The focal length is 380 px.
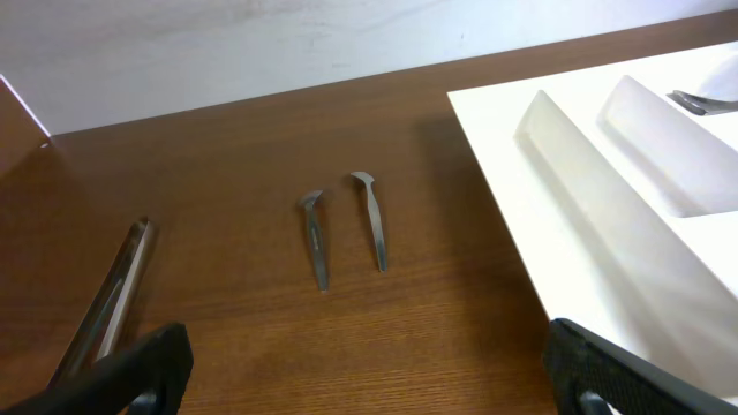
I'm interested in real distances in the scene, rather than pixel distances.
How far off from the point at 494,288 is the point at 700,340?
0.377ft

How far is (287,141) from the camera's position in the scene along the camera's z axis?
47.6 cm

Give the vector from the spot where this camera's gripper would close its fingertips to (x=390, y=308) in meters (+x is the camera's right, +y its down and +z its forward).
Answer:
(0.015, 0.038, 0.176)

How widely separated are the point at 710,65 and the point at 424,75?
0.322 meters

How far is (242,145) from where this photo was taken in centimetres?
48.7

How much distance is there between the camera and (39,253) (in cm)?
38.9

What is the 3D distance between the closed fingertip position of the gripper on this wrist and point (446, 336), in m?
0.169

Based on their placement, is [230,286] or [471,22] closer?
[230,286]

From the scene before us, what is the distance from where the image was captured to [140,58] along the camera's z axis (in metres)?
0.557

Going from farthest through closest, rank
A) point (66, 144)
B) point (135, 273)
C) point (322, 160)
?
1. point (66, 144)
2. point (322, 160)
3. point (135, 273)

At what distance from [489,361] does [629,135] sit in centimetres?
27.6

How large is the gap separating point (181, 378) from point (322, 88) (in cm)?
54.3

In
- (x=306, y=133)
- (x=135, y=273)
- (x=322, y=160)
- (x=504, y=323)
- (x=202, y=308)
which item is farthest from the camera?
(x=306, y=133)

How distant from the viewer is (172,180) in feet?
1.484

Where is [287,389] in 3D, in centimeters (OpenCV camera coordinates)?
(-5.3, 11.6, 23.9)

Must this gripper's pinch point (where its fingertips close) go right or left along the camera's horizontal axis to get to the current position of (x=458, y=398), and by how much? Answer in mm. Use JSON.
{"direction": "right", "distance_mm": 52}

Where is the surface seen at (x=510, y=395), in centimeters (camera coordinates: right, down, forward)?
(8.0, 10.8, 21.4)

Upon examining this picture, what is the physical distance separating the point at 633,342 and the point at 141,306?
0.362m

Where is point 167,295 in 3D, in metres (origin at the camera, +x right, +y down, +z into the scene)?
(-0.172, 0.074, 0.314)

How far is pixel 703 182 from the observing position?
11.30 inches

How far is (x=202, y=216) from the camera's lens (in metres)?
0.389

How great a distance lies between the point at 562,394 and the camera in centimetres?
8.8

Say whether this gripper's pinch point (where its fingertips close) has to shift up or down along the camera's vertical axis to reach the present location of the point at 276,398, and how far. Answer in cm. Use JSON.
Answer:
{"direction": "down", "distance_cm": 8.6}

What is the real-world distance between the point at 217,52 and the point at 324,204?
0.350m

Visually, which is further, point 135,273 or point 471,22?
point 471,22

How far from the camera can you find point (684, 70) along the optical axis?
367 millimetres

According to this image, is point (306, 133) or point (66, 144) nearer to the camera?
point (306, 133)
